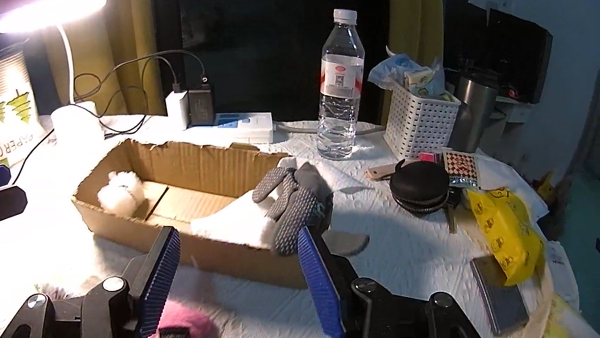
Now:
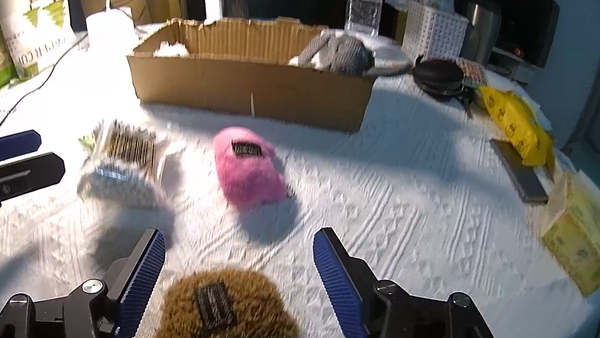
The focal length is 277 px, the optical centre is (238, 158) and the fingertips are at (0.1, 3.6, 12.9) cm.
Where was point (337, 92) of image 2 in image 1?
[279, 263]
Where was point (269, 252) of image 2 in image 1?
out of view
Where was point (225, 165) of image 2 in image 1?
out of view
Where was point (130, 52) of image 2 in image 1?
[75, 193]
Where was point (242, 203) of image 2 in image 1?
out of view
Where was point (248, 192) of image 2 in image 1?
out of view
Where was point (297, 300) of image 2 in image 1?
out of view
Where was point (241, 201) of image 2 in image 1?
out of view
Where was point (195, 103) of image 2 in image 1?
[142, 248]
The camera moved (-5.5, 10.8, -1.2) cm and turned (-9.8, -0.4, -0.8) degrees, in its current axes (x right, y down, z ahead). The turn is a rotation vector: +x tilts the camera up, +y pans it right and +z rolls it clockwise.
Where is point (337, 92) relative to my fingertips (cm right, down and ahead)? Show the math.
Same point in image 1: (279, 263)
Lens distortion: too large to triangulate
Depth ≈ 23.3 cm
Right of the camera ≈ 8.9 cm
Down from the camera ≈ -6.0 cm
Offset = (right, down, depth) - fingertips = (8.9, -6.0, 23.3) - (0.1, 3.6, 12.9) = (8.8, -9.6, 10.4) cm
If I closed now, would that point be between the fingertips? no
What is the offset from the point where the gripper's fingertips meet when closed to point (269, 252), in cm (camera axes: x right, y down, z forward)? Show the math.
Same point in image 1: out of view, so can't triangulate
Depth ≈ 17.7 cm
Right of the camera ≈ 2.1 cm
Down from the camera ≈ 6.3 cm
Offset = (right, down, depth) - fingertips = (2.1, 6.3, 17.7) - (0.1, 3.6, 12.9) = (2.0, 2.7, 4.8) cm
If I closed now, would that point be between the fingertips? no
